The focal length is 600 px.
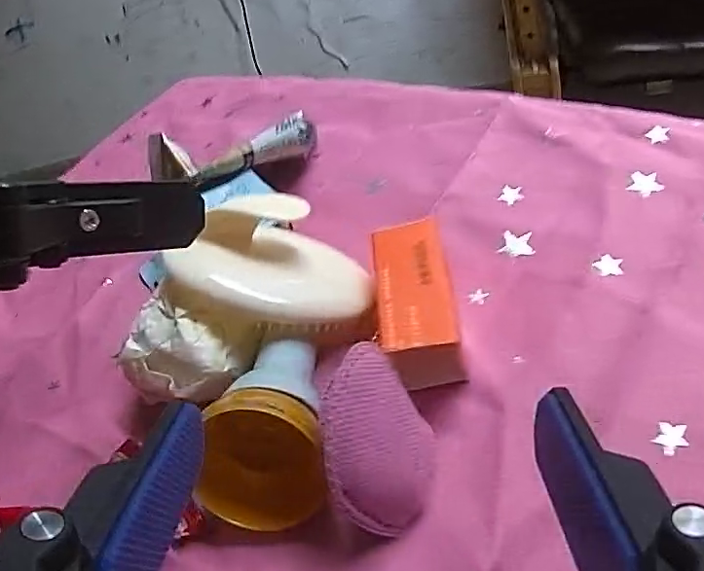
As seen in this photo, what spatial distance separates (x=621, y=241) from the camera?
209 mm

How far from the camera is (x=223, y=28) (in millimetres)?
1637

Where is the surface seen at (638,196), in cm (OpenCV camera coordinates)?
(11.7, -3.5, 22.3)

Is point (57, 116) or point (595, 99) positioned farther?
point (57, 116)

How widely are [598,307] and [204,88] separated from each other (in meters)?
0.334

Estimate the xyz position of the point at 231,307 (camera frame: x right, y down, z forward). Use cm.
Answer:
(-3.9, 0.7, 19.0)

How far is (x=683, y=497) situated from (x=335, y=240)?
17.0 centimetres

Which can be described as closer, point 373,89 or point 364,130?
point 364,130

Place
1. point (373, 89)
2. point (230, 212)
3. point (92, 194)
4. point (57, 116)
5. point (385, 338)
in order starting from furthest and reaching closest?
point (57, 116), point (373, 89), point (230, 212), point (385, 338), point (92, 194)

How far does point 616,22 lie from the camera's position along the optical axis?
3.022 ft

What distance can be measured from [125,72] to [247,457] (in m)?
1.941

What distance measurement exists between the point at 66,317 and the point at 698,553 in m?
0.276

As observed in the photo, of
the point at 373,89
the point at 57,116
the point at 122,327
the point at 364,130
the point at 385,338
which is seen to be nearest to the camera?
the point at 385,338

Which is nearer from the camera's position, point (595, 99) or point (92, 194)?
point (92, 194)

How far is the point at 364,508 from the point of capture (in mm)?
142

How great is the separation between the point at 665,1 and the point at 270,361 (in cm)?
113.1

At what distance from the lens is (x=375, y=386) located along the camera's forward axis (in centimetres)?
15.3

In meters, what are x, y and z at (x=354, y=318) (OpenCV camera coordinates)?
(0.001, 0.011, 0.201)

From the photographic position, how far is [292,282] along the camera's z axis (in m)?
0.198

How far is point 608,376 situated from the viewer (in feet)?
0.568

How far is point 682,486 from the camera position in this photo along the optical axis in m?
0.141

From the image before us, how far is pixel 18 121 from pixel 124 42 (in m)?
0.675

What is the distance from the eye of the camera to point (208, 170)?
0.279m
